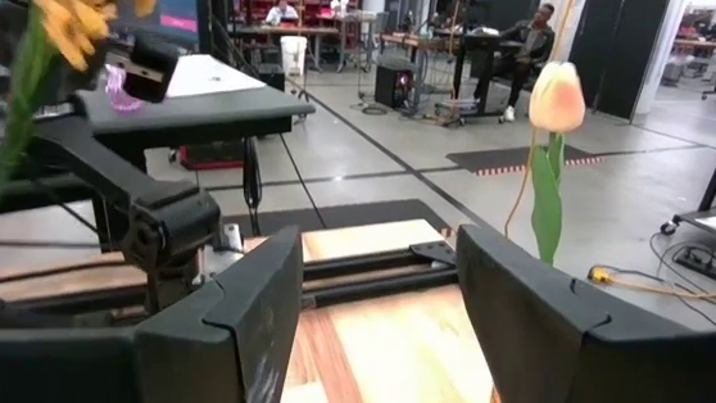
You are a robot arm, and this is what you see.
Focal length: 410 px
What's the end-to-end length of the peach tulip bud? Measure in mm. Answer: 45 mm
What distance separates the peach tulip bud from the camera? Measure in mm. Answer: 258 mm
